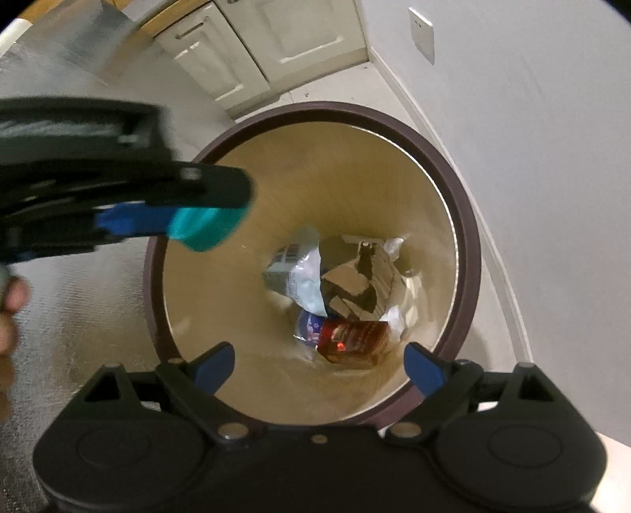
Which one is more in the foreground, the spot at pixel (381, 324) or the spot at pixel (380, 417)?
the spot at pixel (380, 417)
Please estimate how far the spot at pixel (155, 191) lies from the spot at pixel (381, 324).
roughly 306 mm
the camera and the spot at pixel (471, 386) less than 50 mm apart?
no
Give me the depth of the spot at pixel (348, 210).
roughly 338 mm
Looking at this photo, what's the depth of the spot at pixel (306, 100)?
roughly 839 mm
For the spot at pixel (296, 187) and the spot at pixel (155, 191), which is farther from the camera?
the spot at pixel (296, 187)
